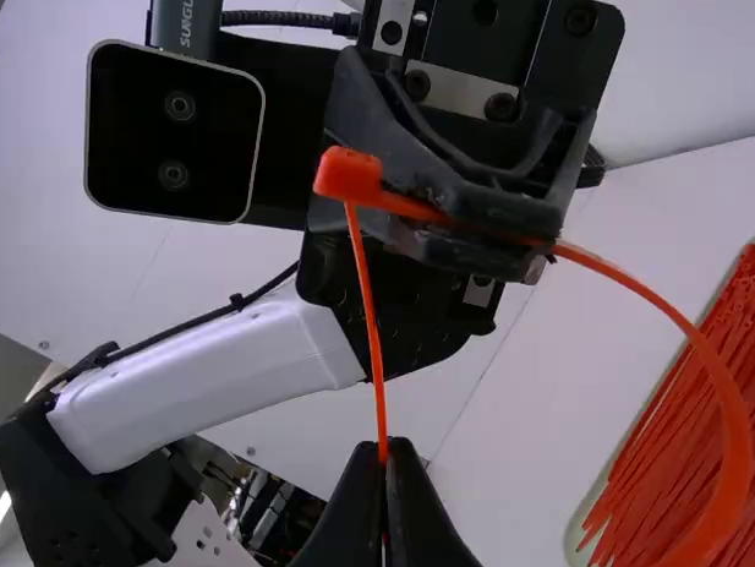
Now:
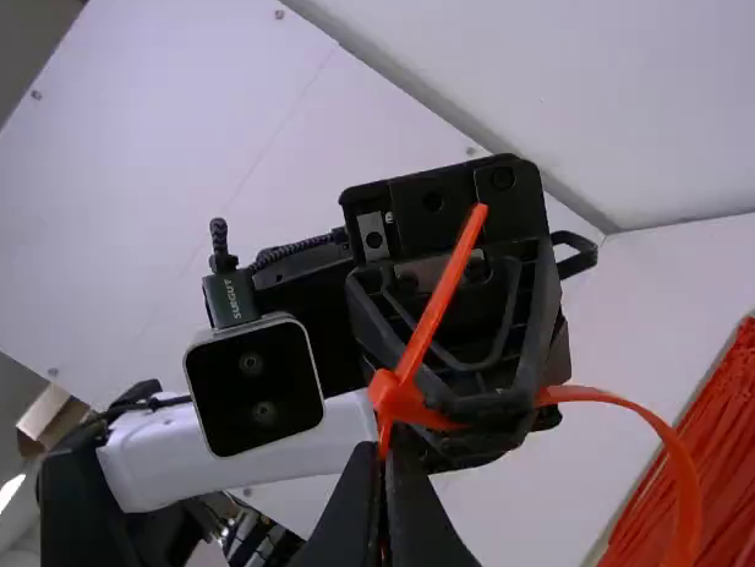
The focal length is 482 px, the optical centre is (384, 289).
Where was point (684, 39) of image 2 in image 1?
out of view
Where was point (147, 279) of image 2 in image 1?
[130, 246]
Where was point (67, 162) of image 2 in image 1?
[33, 126]
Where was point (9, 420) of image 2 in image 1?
[16, 397]
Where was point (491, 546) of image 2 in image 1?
[493, 490]
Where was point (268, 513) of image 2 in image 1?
[273, 471]
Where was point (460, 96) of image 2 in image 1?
hidden
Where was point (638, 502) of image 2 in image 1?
[638, 438]
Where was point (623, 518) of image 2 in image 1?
[623, 455]
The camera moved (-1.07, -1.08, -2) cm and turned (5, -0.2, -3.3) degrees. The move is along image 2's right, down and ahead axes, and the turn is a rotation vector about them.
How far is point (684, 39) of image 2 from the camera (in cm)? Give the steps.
Same point in image 1: out of view, so can't triangulate
Depth by eye ≈ 45.5 cm
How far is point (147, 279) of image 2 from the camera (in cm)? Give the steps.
Same point in image 1: (130, 246)
Lens distortion: small
Without the rotation = (130, 246) rotated by (-5, 0.2, 3.3) degrees = (135, 274)
Parallax in x = 135 - 147 = -12 px
Pixels from centre = 135 - 384 = -249 px
Depth = (focal length * move right - pixels from centre * move ahead) / parallax = (482 * (-1.07) - (-249) * (-2)) / (-12) = (-515.74 - 498) / (-12) = -1013.74 / (-12) = 84.5 cm
